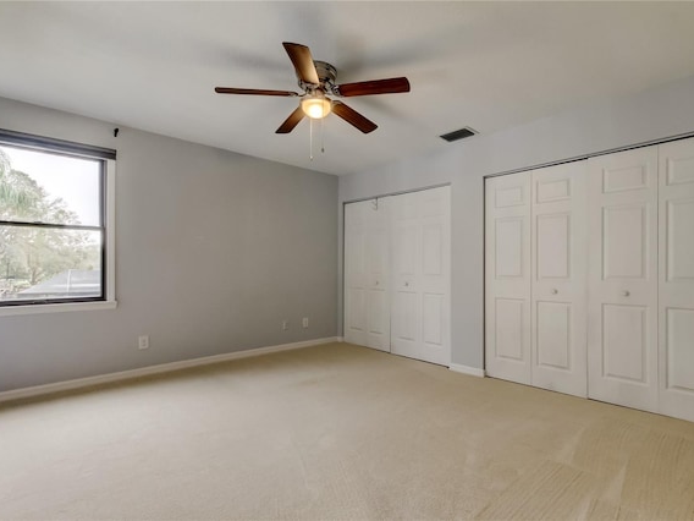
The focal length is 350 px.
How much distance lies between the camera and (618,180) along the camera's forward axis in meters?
2.87

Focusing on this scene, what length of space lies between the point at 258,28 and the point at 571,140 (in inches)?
107

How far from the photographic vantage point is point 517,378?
3456mm

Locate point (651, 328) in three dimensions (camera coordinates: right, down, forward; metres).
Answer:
(2.39, 0.53, 2.71)

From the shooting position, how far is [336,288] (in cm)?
542

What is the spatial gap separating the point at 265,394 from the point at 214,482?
129 centimetres

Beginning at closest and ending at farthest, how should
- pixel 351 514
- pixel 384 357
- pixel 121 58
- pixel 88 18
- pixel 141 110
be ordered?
pixel 351 514, pixel 88 18, pixel 121 58, pixel 141 110, pixel 384 357

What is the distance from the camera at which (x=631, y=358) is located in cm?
281

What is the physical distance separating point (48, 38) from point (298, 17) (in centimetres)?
161

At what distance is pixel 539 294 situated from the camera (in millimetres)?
3336

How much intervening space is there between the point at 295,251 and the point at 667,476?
163 inches

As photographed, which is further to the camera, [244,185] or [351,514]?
[244,185]

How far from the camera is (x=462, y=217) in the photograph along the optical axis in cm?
389

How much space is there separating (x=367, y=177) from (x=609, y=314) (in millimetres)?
3258

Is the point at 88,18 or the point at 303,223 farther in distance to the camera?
the point at 303,223

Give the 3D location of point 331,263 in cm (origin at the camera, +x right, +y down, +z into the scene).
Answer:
(-22, 5, 536)

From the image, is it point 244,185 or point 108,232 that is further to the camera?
point 244,185

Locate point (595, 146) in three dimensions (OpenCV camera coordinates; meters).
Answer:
(2.12, -0.97, 2.96)

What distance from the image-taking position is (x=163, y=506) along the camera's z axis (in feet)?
5.53

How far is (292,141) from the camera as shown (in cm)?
393

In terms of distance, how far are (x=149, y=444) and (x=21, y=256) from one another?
2.20 meters

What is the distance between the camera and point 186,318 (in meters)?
4.01

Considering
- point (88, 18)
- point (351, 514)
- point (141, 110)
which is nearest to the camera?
point (351, 514)
